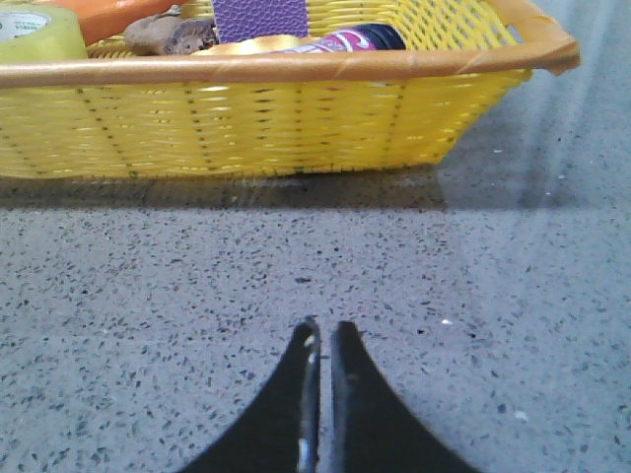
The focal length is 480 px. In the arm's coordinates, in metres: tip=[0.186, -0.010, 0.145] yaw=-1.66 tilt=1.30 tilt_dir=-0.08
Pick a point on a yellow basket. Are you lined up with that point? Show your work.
Yellow basket: at (297, 117)
Going straight down, the gripper lands at: (329, 446)
Gap right in the picture ≈ -0.007 m
Gap up in the picture ≈ 0.107 m
Picture right, in the arm's axes = (cos(yaw), sin(yaw)) = (cos(-1.66), sin(-1.66)) = (-0.089, -0.996)
Picture up, in the arm's axes = (-sin(yaw), cos(yaw)) = (0.996, -0.089)
Move = gap right × picture right + gap up × picture up = -0.007 × (-0.089, -0.996) + 0.107 × (0.996, -0.089) = (0.107, -0.003) m
Goal = tip + move = (0.186, -0.010) + (0.107, -0.003) = (0.293, -0.013) m
Length of the move = √(0.107² + (-0.003)²) = 0.107 m
Lined up (within 0.02 m)? 0.107 ≥ 0.02, so no
